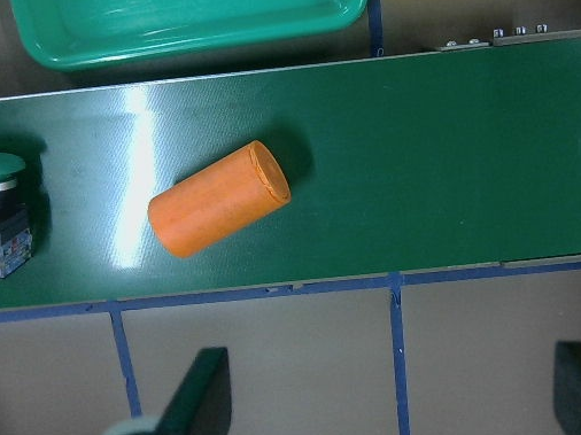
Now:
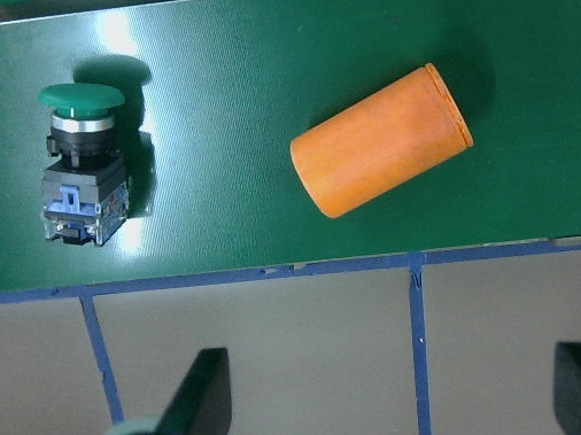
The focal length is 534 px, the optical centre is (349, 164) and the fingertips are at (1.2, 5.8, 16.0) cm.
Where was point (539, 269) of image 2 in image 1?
[498, 289]
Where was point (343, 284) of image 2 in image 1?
[335, 301]
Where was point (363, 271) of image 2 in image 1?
[351, 290]
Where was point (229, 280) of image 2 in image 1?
[238, 298]
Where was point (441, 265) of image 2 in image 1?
[417, 286]
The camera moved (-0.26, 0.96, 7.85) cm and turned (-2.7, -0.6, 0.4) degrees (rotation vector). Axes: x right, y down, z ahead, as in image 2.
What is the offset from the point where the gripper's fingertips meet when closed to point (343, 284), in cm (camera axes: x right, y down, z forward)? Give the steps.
Same point in image 1: (335, 301)
Lens distortion: small
With the camera's turn undone = (335, 301) rotated by (2.7, 0.6, -0.4) degrees = (342, 275)
Shift in y = 275 - 284 = -9 px, too small to triangulate
Estimated depth ≈ 39.1 cm
Right of the camera = (x - centre x) · depth / focal length = (343 - 349) · 39.1 / 534 = -0.4 cm
Down from the camera = (y - centre y) · depth / focal length = (284 - 164) · 39.1 / 534 = 8.8 cm
Offset = (right, down, depth) - fingertips = (-0.4, 8.8, 39.1) - (1.2, 5.8, 16.0) = (-1.6, 3.0, 23.1) cm
Would closing now pinch that exact spot? no
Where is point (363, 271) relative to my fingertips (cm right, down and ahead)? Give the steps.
Same point in image 1: (351, 290)
Lens distortion: small
With the camera's turn undone = (351, 290) rotated by (2.7, 0.6, -0.4) degrees = (357, 264)
Shift in y = 264 - 271 = -7 px, too small to triangulate
Estimated depth ≈ 38.8 cm
Right of the camera = (x - centre x) · depth / focal length = (363 - 349) · 38.8 / 534 = 1.0 cm
Down from the camera = (y - centre y) · depth / focal length = (271 - 164) · 38.8 / 534 = 7.8 cm
Offset = (right, down, depth) - fingertips = (1.0, 7.8, 38.8) - (1.2, 5.8, 16.0) = (-0.2, 2.0, 22.8) cm
Would closing now pinch that exact spot? no
